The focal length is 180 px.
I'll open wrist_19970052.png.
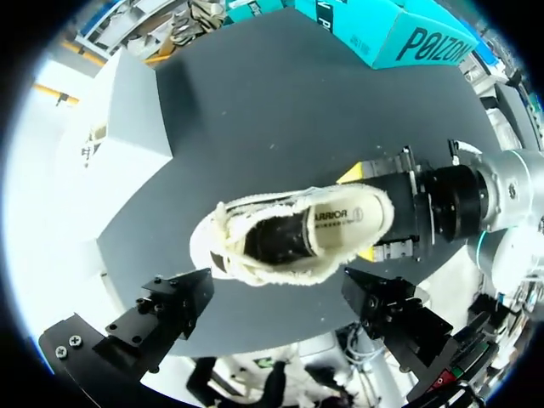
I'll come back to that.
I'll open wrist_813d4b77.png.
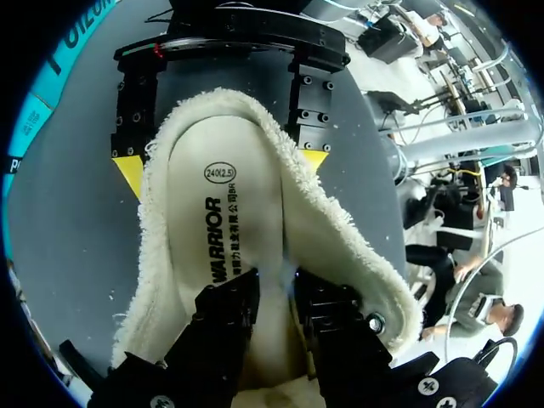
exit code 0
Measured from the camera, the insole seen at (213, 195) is 0.096 meters away.
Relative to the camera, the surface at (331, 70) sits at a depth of 0.079 meters.
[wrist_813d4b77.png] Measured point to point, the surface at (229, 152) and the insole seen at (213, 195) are 0.026 meters apart.
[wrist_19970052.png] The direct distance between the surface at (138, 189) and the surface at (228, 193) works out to 0.205 meters.
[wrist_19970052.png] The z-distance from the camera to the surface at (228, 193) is 0.257 meters.
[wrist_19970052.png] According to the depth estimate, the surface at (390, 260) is 0.225 meters from the camera.
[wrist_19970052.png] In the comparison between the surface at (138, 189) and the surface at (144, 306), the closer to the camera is the surface at (144, 306).
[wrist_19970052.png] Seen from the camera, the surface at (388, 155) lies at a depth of 0.223 meters.
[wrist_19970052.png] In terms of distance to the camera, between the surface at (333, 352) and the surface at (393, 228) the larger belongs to the surface at (333, 352).
